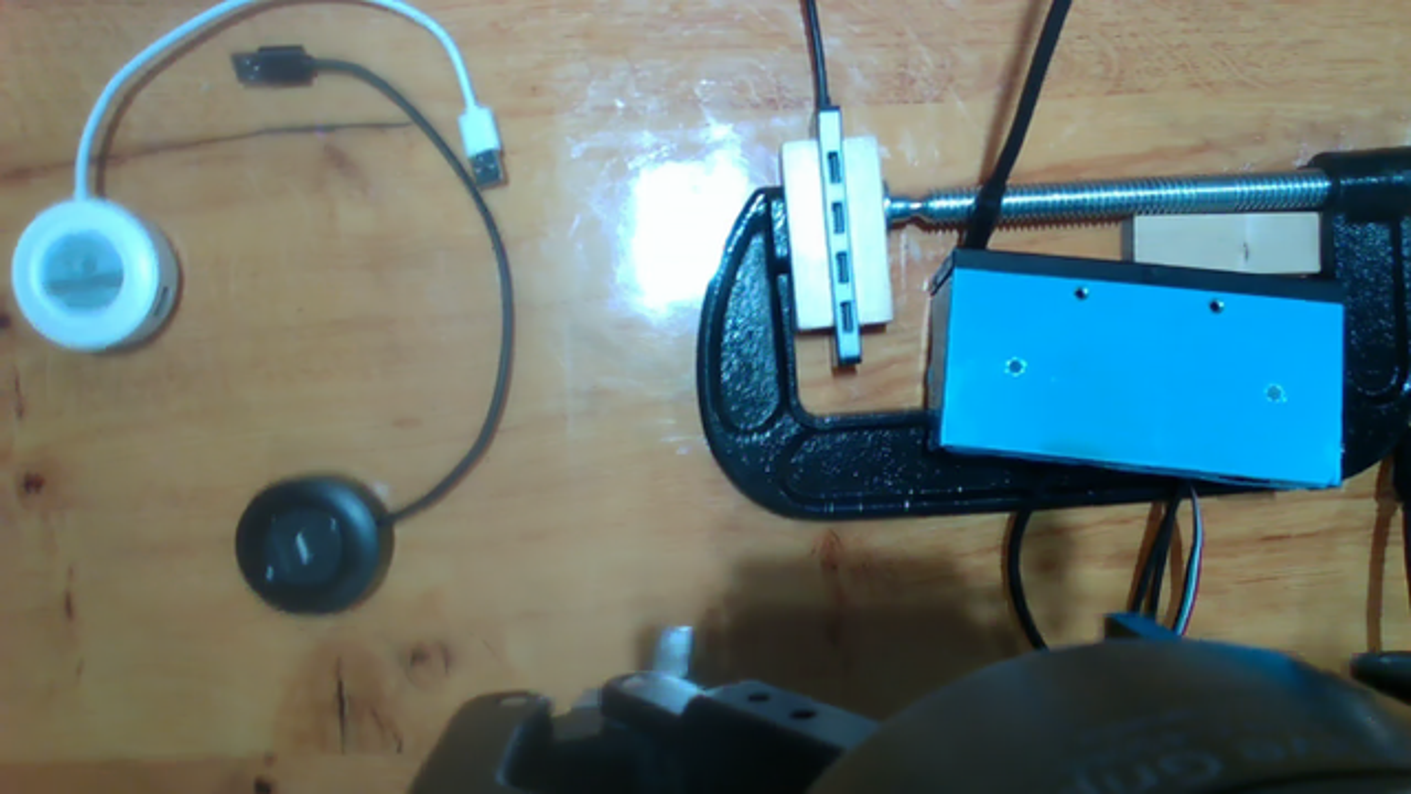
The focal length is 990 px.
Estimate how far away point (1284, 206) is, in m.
0.407
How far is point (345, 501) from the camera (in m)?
0.409
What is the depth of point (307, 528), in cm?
40.9
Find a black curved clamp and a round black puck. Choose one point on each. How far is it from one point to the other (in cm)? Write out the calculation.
Black curved clamp: at (825, 466), depth ≈ 41.5 cm
Round black puck: at (311, 537), depth ≈ 40.9 cm
Gap in the image plane ≈ 21.3 cm
Depth gap = 41.5 - 40.9 = 0.6 cm
Distance = sqrt(gap in the image plane^2 + depth gap^2) = sqrt(21.3^2 + 0.6^2) = 21.3 cm
